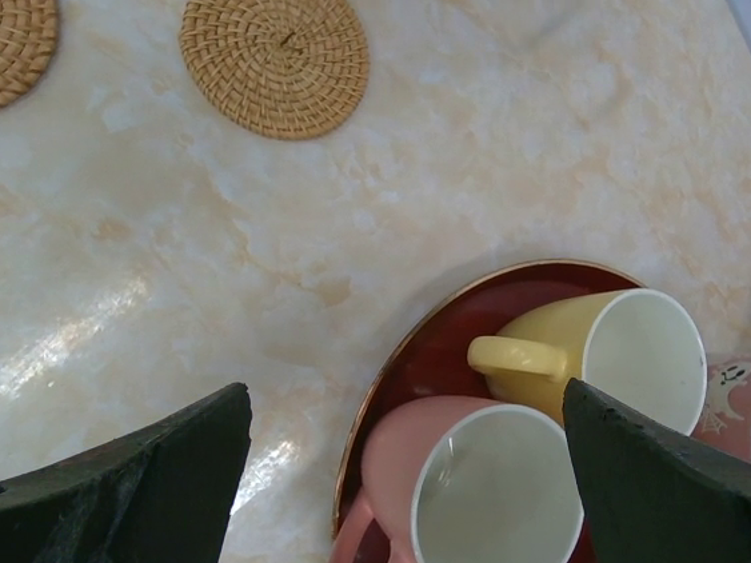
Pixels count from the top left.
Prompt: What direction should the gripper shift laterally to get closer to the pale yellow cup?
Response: Right.

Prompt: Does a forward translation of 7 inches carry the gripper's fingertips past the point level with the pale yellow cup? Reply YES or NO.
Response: YES.

